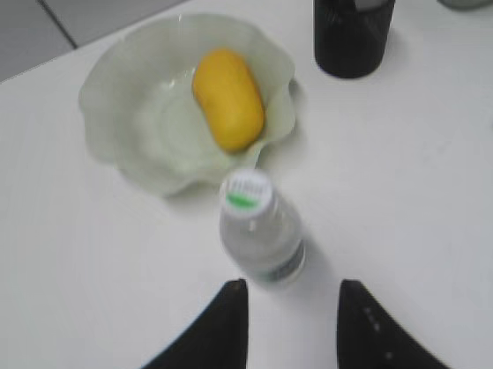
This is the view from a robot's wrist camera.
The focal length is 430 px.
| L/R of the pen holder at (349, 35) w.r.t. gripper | right |
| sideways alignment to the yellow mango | left: 6.0 cm |
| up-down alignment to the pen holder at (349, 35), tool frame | up: 6.9 cm |
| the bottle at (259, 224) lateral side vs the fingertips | left |
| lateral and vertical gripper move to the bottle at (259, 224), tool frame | left: 1.7 cm, down: 3.2 cm |
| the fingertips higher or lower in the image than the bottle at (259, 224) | lower |
